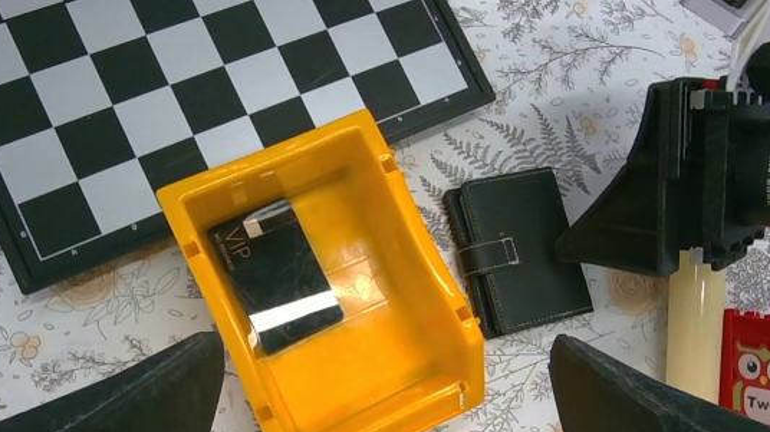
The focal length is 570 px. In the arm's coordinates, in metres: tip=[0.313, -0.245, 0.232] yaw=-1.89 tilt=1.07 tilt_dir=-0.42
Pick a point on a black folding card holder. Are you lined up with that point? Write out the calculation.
Black folding card holder: pixel (507, 218)
Where the gripper would land if it went straight down: (322, 369)
Offset right in the image ≈ 0.117 m
Offset up in the image ≈ 0.101 m
Image right, in the arm's axes = (cos(yaw), sin(yaw)) = (cos(-1.89), sin(-1.89)) = (-0.314, -0.949)
Image up, in the arm's axes = (-sin(yaw), cos(yaw)) = (0.949, -0.314)
Move = offset right · image right + offset up · image up = 0.117 · (-0.314, -0.949) + 0.101 · (0.949, -0.314) = (0.059, -0.143) m
New position = tip + move = (0.313, -0.245) + (0.059, -0.143) = (0.372, -0.388) m
Length of the move = √(0.059² + (-0.143)²) = 0.155 m
Lined up (within 0.02 m)? 0.155 ≥ 0.02, so no
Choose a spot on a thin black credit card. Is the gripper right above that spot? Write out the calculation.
Thin black credit card: pixel (286, 297)
Where the gripper would land if it went straight down: (322, 369)
Offset right in the image ≈ -0.025 m
Offset up in the image ≈ 0.043 m
Image right, in the arm's axes = (cos(yaw), sin(yaw)) = (cos(-1.89), sin(-1.89)) = (-0.314, -0.949)
Image up, in the arm's axes = (-sin(yaw), cos(yaw)) = (0.949, -0.314)
Move = offset right · image right + offset up · image up = -0.025 · (-0.314, -0.949) + 0.043 · (0.949, -0.314) = (0.049, 0.010) m
New position = tip + move = (0.313, -0.245) + (0.049, 0.010) = (0.362, -0.235) m
Length of the move = √(0.049² + 0.010²) = 0.050 m
Lined up (within 0.02 m)? 0.050 ≥ 0.02, so no
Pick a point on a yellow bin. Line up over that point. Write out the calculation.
Yellow bin: pixel (367, 383)
Where the gripper would land if it went straight down: (322, 369)
Offset right in the image ≈ 0.028 m
Offset up in the image ≈ -0.009 m
Image right, in the arm's axes = (cos(yaw), sin(yaw)) = (cos(-1.89), sin(-1.89)) = (-0.314, -0.949)
Image up, in the arm's axes = (-sin(yaw), cos(yaw)) = (0.949, -0.314)
Move = offset right · image right + offset up · image up = 0.028 · (-0.314, -0.949) + (-0.009) · (0.949, -0.314) = (-0.017, -0.024) m
New position = tip + move = (0.313, -0.245) + (-0.017, -0.024) = (0.296, -0.269) m
Length of the move = √((-0.017)² + (-0.024)²) = 0.029 m
Lined up before the move (within 0.02 m)? 0.029 ≥ 0.02, so no
